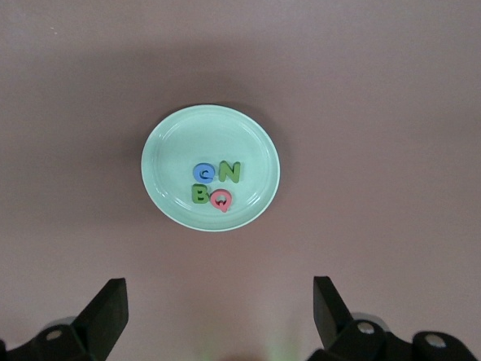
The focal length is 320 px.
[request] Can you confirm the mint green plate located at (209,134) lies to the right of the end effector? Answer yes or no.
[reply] No.
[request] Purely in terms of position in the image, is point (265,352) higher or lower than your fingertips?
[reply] Lower.
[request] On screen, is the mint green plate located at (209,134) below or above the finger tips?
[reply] Above.
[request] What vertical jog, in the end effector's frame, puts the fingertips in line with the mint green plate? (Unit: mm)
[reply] up 74
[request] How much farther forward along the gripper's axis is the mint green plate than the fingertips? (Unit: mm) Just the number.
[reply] 299
